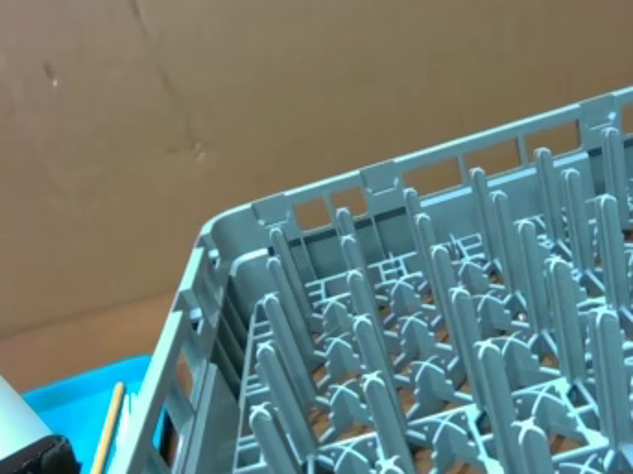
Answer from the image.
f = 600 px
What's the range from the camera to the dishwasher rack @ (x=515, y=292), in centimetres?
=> 41.6
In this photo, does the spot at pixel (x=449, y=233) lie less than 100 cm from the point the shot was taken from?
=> yep
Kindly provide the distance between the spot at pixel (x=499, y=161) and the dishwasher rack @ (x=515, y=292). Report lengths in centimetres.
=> 16.2
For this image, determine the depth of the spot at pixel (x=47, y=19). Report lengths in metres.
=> 0.555
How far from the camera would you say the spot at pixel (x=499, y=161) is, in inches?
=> 21.0
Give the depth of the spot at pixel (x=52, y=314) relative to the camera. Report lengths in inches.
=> 26.8
